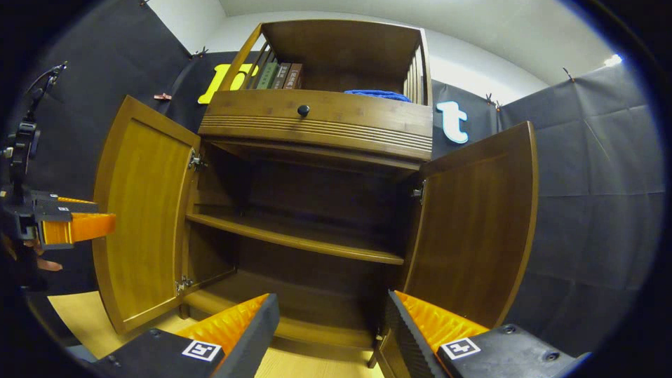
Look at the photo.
The image puts the spot at pixel (499, 139) at a depth of 20.4cm.
Measured from the camera, the spot at pixel (513, 124) is 92.4cm away.
The spot at pixel (287, 151) lies at roughly 49.0cm from the camera.
The image puts the spot at pixel (157, 191) at a depth of 34.2cm.
